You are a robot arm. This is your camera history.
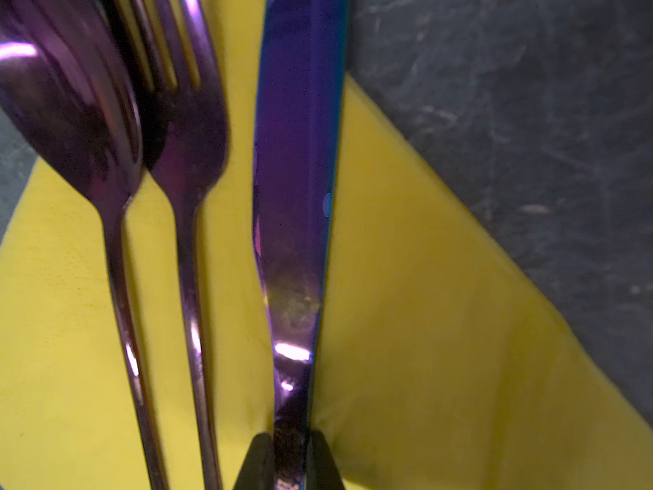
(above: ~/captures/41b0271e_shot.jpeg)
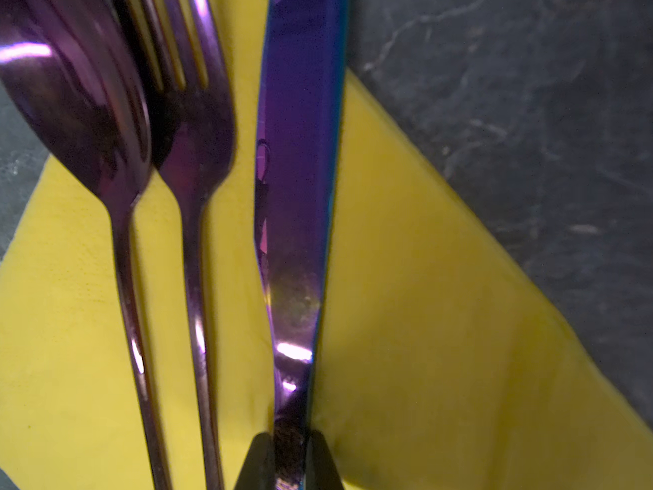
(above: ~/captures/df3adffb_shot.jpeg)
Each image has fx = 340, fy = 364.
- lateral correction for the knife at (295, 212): 0.2 centimeters to the right
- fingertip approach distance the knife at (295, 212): 1.1 centimeters
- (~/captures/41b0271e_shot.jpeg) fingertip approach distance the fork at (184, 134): 2.1 centimeters
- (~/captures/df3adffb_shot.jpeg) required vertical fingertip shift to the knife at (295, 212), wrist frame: 6.4 centimeters up
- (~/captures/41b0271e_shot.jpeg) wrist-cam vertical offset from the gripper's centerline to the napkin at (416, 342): 3.8 centimeters up
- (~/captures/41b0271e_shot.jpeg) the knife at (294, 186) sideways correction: 0.2 centimeters to the right
